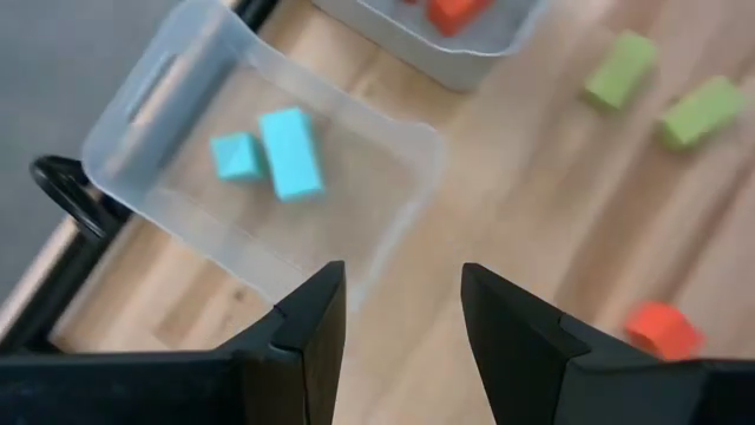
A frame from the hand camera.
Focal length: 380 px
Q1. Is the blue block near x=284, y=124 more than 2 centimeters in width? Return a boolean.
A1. True

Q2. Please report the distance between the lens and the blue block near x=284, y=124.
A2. ~26.0 centimeters.

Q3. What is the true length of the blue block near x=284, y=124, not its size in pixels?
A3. ~6.2 centimeters.

